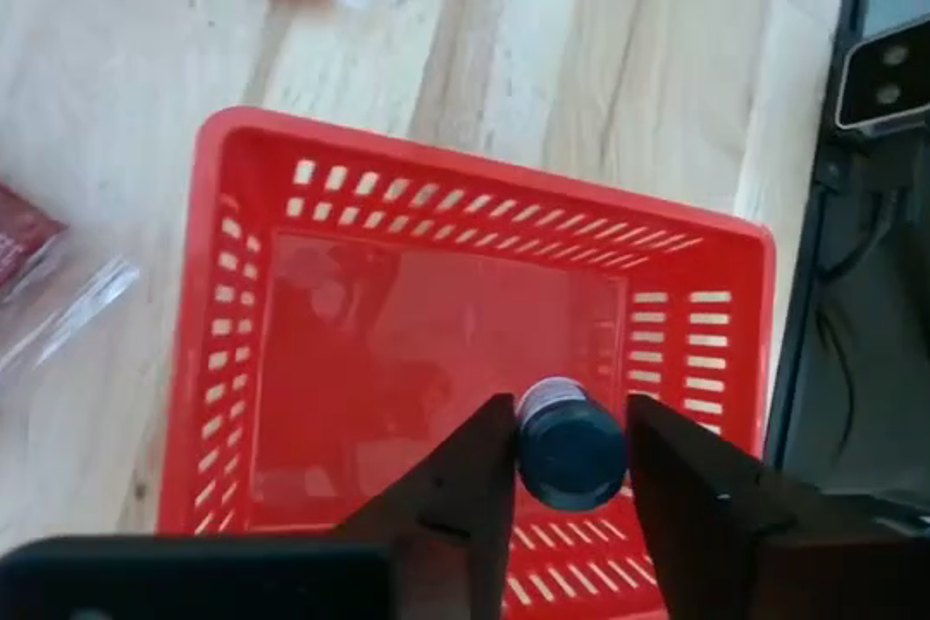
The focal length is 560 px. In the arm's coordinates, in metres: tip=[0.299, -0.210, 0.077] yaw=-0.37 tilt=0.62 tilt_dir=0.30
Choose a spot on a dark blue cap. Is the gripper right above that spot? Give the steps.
Dark blue cap: at (567, 450)
Where the gripper would land: (567, 412)
Gap right in the image: about -0.009 m
Gap up in the image: about -0.004 m
Image right, in the arm's axes = (cos(yaw), sin(yaw)) = (cos(-0.37), sin(-0.37)) = (0.932, -0.362)
Image up, in the arm's axes = (-sin(yaw), cos(yaw)) = (0.362, 0.932)
Move = gap right * image right + gap up * image up = -0.009 * (0.932, -0.362) + (-0.004) * (0.362, 0.932) = (-0.010, 0.000) m
New position = tip + move = (0.299, -0.210) + (-0.010, 0.000) = (0.289, -0.210) m
Length of the move = sqrt((-0.010)^2 + 0.000^2) = 0.010 m
Lined up (within 0.02 m)? 0.010 < 0.02, so yes
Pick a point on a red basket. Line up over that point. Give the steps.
Red basket: at (476, 164)
Where the gripper would land: (567, 412)
Gap right in the image: about -0.010 m
Gap up in the image: about 0.054 m
Image right, in the arm's axes = (cos(yaw), sin(yaw)) = (cos(-0.37), sin(-0.37)) = (0.932, -0.362)
Image up, in the arm's axes = (-sin(yaw), cos(yaw)) = (0.362, 0.932)
Move = gap right * image right + gap up * image up = -0.010 * (0.932, -0.362) + 0.054 * (0.362, 0.932) = (0.010, 0.054) m
New position = tip + move = (0.299, -0.210) + (0.010, 0.054) = (0.309, -0.156) m
Length of the move = sqrt(0.010^2 + 0.054^2) = 0.055 m
Lined up before the move (within 0.02 m)? 0.055 >= 0.02, so no
